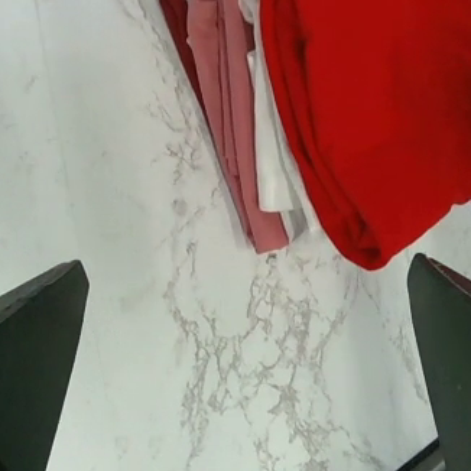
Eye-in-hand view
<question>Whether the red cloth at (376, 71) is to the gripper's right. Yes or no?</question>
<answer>Yes</answer>
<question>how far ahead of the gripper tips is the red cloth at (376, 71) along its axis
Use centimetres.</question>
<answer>Around 24.2 centimetres</answer>
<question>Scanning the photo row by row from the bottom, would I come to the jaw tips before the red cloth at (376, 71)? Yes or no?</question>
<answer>Yes</answer>
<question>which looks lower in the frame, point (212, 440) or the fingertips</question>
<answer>Point (212, 440)</answer>
